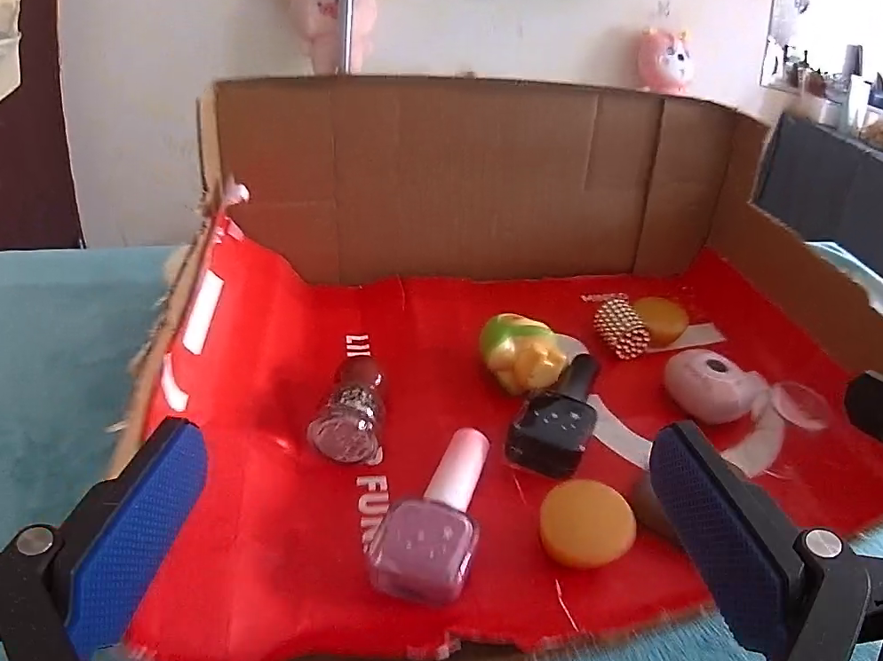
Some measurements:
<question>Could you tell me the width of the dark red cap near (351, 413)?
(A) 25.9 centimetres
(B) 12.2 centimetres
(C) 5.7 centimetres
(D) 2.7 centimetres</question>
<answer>(D) 2.7 centimetres</answer>
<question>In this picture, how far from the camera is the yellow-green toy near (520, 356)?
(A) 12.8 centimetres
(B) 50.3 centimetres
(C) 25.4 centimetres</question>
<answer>(C) 25.4 centimetres</answer>
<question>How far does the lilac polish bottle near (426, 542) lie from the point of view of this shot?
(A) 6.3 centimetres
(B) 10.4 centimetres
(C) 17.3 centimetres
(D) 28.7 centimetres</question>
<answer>(C) 17.3 centimetres</answer>
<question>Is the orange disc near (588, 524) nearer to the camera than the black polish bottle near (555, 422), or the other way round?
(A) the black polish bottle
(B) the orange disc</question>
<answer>(B) the orange disc</answer>
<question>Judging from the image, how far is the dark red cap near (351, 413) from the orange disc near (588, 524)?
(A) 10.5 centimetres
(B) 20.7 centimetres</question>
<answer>(A) 10.5 centimetres</answer>
